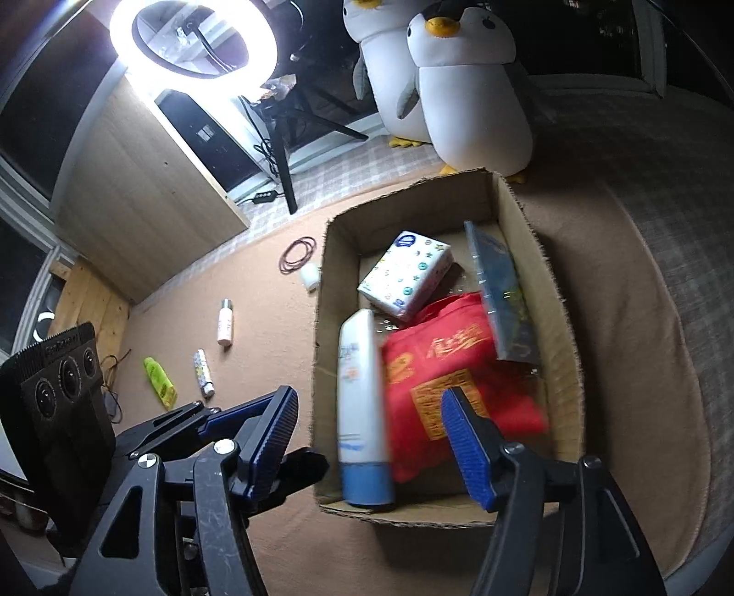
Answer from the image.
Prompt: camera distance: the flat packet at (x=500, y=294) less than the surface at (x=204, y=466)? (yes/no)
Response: no

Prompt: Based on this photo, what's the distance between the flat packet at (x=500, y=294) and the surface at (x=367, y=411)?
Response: ~12.0 centimeters

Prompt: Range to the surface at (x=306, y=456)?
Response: Estimated at 11.2 centimeters.

